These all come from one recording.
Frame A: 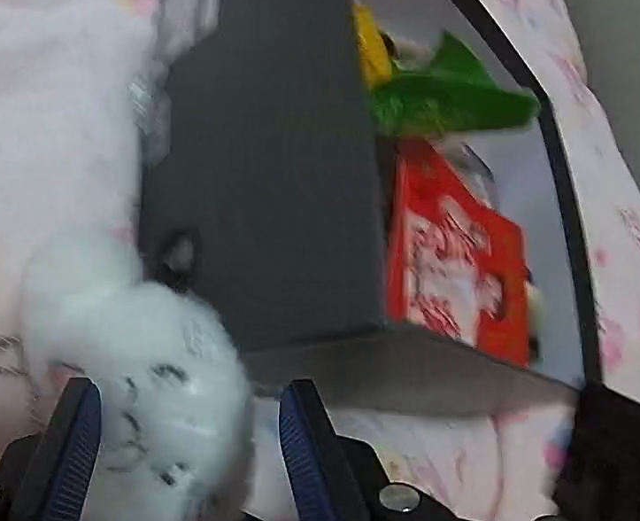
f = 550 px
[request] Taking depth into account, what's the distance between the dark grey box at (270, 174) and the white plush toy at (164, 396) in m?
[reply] 0.070
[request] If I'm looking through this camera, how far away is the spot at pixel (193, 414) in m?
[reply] 0.118
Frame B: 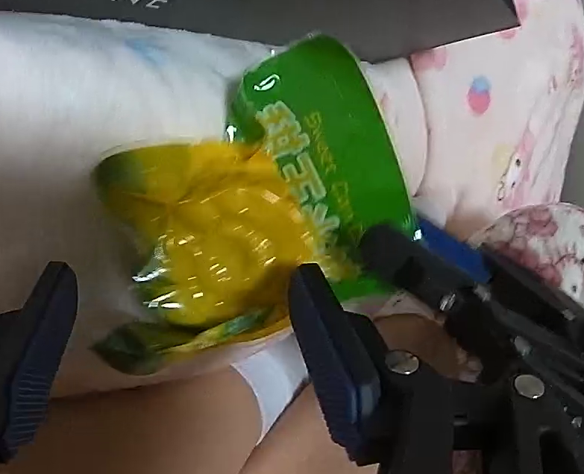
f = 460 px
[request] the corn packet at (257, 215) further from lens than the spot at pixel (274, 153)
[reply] No.
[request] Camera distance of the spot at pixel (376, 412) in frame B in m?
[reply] 0.080
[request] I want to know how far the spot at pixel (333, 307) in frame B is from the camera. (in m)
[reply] 0.104
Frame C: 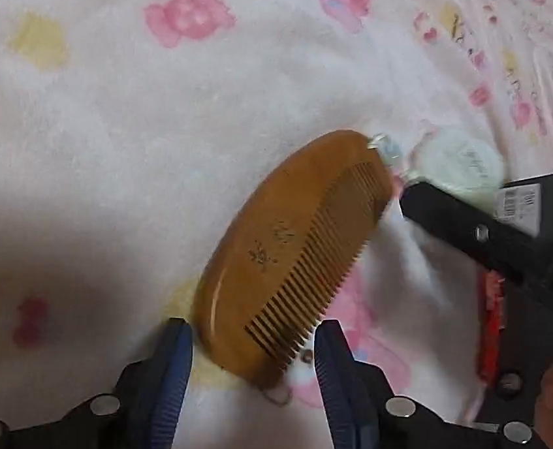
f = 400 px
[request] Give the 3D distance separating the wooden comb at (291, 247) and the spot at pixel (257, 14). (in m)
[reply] 0.088
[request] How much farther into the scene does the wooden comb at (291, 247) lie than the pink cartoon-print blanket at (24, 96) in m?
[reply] 0.061
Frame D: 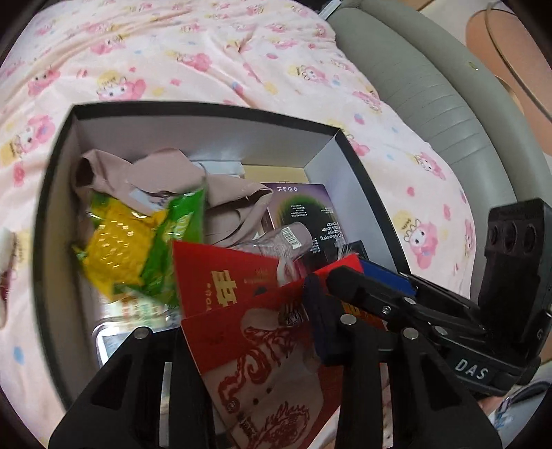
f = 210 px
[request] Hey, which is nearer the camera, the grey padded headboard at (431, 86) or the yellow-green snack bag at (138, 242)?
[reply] yellow-green snack bag
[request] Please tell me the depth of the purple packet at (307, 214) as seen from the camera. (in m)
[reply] 0.239
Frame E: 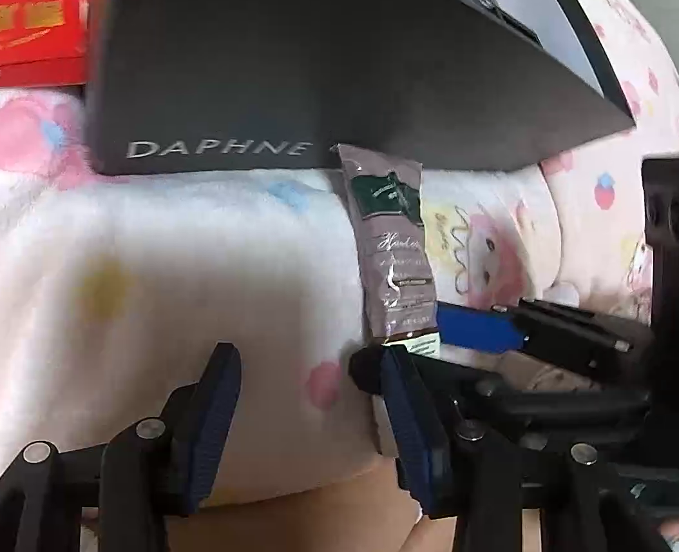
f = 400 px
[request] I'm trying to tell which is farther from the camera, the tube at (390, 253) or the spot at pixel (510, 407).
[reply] tube at (390, 253)
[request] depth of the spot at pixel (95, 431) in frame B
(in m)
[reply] 0.138
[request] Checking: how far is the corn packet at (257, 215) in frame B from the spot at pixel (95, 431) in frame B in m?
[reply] 0.092
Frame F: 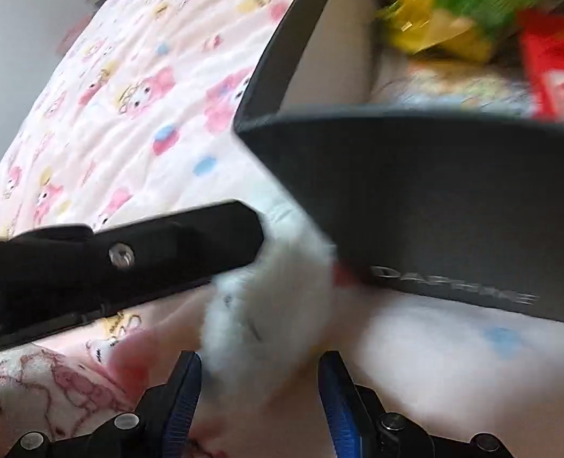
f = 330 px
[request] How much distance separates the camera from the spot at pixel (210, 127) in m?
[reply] 0.227
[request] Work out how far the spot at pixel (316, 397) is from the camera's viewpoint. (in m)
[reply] 0.117
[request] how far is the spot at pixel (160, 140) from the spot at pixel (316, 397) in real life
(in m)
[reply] 0.229
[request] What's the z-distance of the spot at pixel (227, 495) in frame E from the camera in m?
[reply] 0.139
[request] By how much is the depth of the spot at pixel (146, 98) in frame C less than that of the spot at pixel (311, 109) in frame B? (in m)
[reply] 0.060
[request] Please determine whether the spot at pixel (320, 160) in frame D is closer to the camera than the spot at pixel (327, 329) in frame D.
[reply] No.
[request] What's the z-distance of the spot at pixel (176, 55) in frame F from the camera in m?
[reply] 0.333
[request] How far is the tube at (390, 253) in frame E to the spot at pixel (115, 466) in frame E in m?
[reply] 0.143
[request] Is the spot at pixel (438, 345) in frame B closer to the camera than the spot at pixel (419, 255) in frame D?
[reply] Yes.
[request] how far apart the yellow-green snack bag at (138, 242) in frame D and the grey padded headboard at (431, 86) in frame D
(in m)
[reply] 0.858
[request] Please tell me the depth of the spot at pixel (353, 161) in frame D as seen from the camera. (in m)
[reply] 0.234
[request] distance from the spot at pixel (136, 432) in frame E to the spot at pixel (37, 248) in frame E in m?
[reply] 0.071
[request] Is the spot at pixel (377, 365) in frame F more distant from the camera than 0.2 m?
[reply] No.
